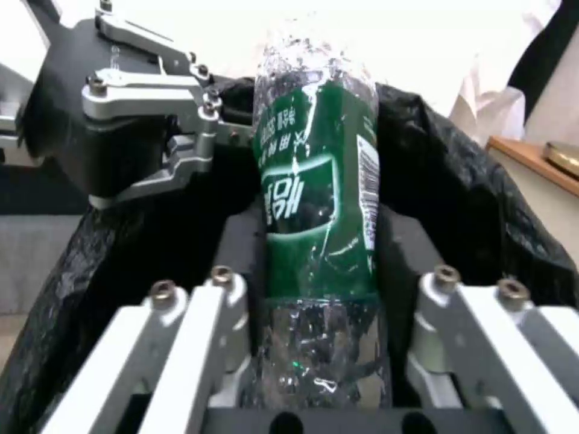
- closer to camera (the crinkly black plastic bag at (459, 181) vs pixel (528, 29)): crinkly black plastic bag at (459, 181)
- nearest pick (pixel (389, 32), pixel (98, 72)): pixel (98, 72)
- pixel (558, 182) vs pixel (433, 132) nearer: pixel (433, 132)
